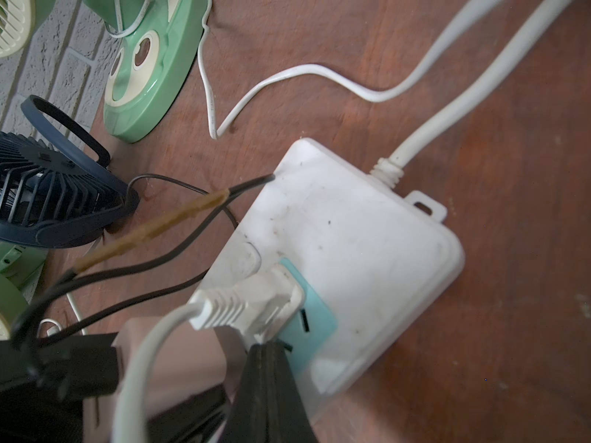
Would you say pixel column 244, row 131 is behind pixel column 345, row 320, depth-wise, from the camera's view? yes
Say whether pixel column 325, row 282 sits closer to the lens than pixel column 385, row 74 does. yes
the depth at pixel column 513, row 35 in cm? A rough figure will do. about 10 centimetres
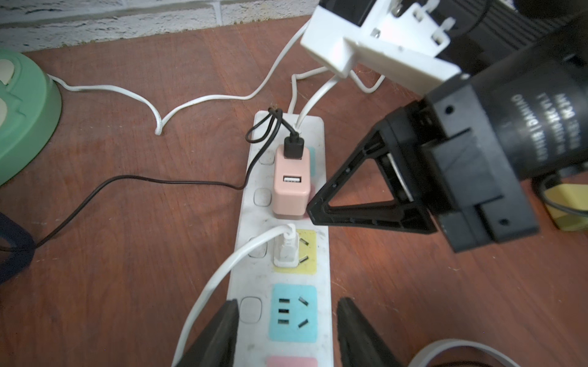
Say whether pixel column 221, row 24 sits closer to the lens than pixel column 65, row 240 does. no
the depth at pixel column 327, row 240 in cm? A rough figure will do. about 18 centimetres
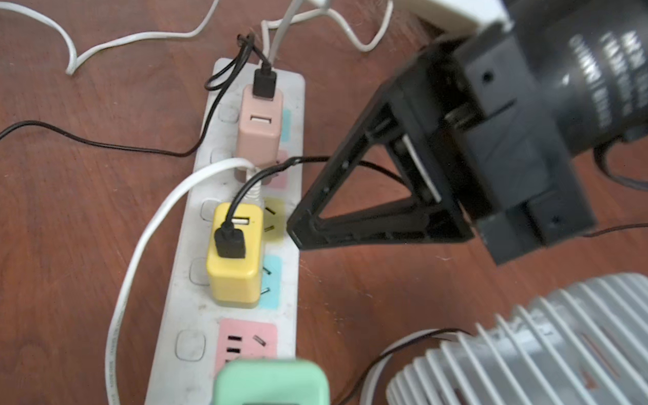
Say whether pixel column 197, row 226 sits closer to the lens than pixel column 548, row 149 does. no
the depth at pixel column 235, row 204 in cm? A rough figure will do. about 16 centimetres
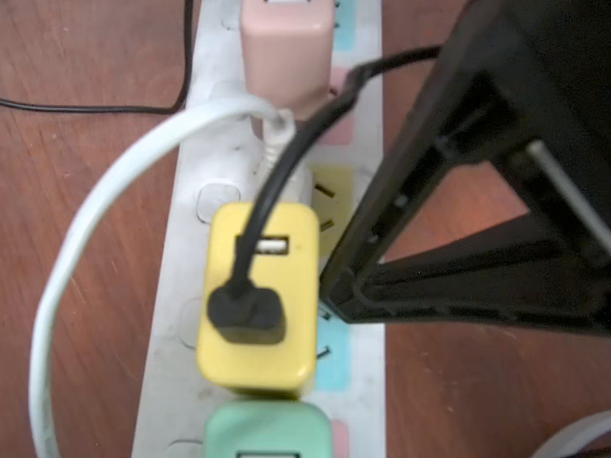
Say whether pixel column 55, row 44 sits closer to the lens than pixel column 278, row 14 does. no
the depth at pixel column 413, row 421 in cm? A rough figure will do. about 14 centimetres
